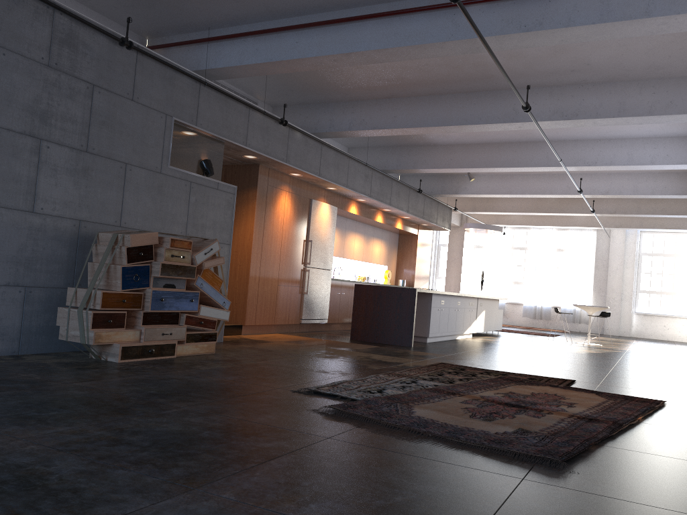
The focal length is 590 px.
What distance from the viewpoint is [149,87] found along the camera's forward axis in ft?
22.0

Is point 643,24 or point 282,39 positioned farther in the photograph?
point 282,39

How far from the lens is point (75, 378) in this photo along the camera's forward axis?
4.58 meters

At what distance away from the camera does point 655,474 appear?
321 cm

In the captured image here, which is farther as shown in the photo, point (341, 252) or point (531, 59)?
point (341, 252)

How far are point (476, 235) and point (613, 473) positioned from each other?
68.2 feet

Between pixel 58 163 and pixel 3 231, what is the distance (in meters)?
0.86

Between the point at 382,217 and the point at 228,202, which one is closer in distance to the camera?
the point at 228,202

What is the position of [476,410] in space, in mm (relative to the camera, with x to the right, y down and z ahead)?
(811, 1048, 4459)

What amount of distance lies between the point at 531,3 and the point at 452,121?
132 inches

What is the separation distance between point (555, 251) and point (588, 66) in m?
15.3

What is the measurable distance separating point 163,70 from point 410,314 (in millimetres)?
5182

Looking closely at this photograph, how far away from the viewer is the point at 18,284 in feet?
18.0

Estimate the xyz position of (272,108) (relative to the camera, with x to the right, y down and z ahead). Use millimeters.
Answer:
(-1707, -2878, 10537)

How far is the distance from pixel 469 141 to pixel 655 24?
6.40 metres

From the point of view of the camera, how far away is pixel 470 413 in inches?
170

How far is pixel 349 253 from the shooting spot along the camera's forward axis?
1349cm

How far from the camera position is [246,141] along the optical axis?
8316mm

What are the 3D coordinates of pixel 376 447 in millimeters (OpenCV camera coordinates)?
(45, 980, 3285)

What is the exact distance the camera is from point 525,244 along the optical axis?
22717 millimetres

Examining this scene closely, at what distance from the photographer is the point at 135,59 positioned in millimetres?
6514

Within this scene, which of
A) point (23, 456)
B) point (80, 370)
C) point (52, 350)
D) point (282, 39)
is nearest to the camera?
point (23, 456)

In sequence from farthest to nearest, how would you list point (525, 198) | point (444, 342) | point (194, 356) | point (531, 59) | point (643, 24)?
point (525, 198) > point (444, 342) > point (531, 59) > point (194, 356) > point (643, 24)
